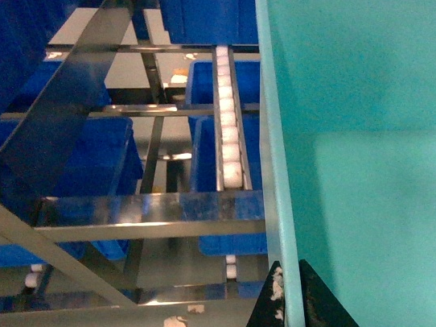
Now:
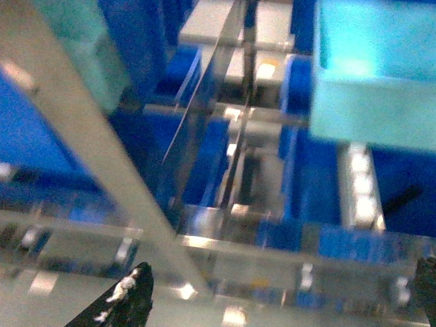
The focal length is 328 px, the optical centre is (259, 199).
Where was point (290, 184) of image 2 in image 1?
[199, 176]
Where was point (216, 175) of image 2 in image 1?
[122, 179]
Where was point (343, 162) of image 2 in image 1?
[218, 135]
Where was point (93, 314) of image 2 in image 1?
on the gripper
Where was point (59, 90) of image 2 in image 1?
out of view
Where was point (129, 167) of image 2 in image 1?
out of view
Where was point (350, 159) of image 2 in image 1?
[223, 130]
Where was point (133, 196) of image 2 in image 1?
out of view
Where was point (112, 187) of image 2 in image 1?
out of view
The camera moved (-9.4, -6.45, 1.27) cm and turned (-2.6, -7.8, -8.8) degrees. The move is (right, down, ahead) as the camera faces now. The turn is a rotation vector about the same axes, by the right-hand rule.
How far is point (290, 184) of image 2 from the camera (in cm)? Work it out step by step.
In image 1: (199, 176)
Lens distortion: small
With the camera's turn undone = (199, 176) rotated by (2.6, 7.8, 8.8) degrees = (249, 156)
Disparity in x = 249 - 290 = -41 px
Pixels from centre = 249 - 259 = -10 px
Depth = (focal length × move right - pixels from centre × move ahead) / disparity = (328 × (-9.4) - (-10) × 1.27) / (-41) = (-3083.2 - (-12.7)) / (-41) = -3070.5 / (-41) = 74.9 cm
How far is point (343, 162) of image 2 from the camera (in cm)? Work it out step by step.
In image 1: (218, 135)
Lens distortion: small
With the camera's turn undone = (218, 135) rotated by (2.6, 7.8, 8.8) degrees = (274, 118)
Disparity in x = 274 - 343 = -69 px
Pixels from centre = 274 - 259 = 15 px
Depth = (focal length × move right - pixels from centre × move ahead) / disparity = (328 × (-9.4) - 15 × 1.27) / (-69) = (-3083.2 - 19.05) / (-69) = -3102.25 / (-69) = 45.0 cm
